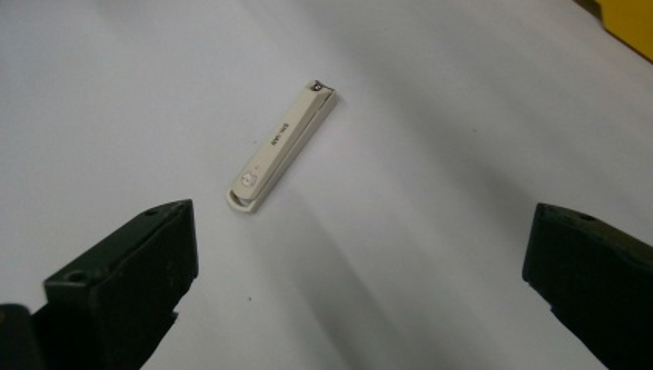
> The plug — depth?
I can't spot any plug.
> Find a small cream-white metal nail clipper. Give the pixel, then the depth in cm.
282,145, 15.1 cm
